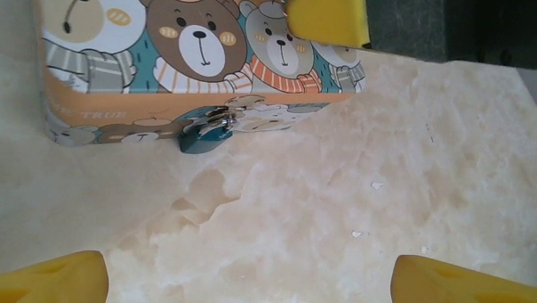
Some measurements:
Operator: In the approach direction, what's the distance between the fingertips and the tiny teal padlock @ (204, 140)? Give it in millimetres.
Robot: 112mm from the fingertips.
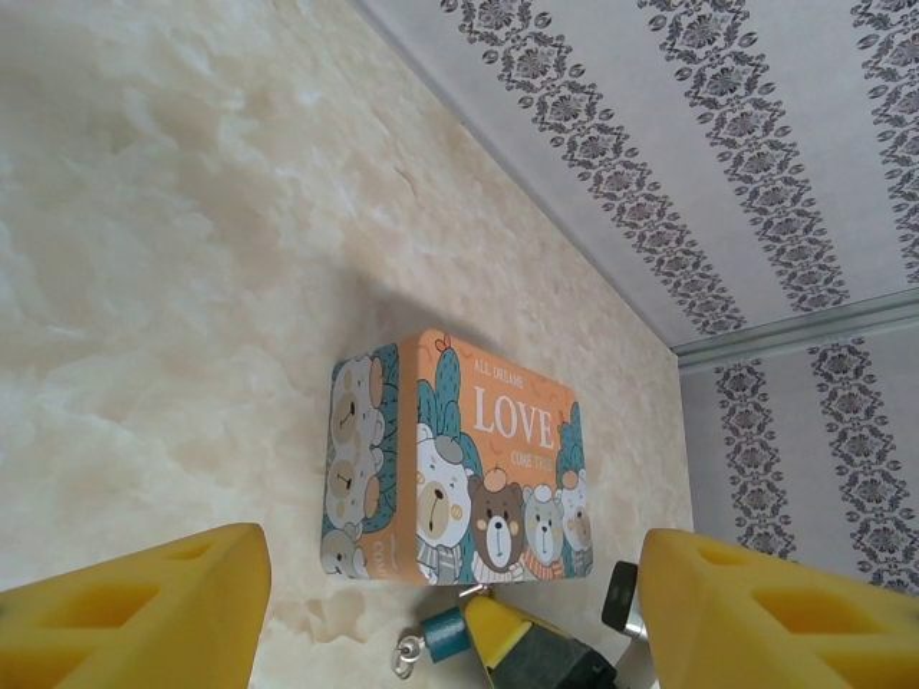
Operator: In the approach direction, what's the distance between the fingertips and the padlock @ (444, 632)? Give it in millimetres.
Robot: 155mm from the fingertips.
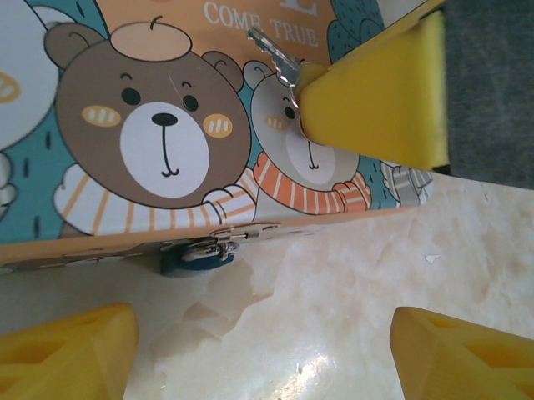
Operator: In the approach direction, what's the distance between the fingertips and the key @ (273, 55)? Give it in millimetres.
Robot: 41mm from the fingertips.
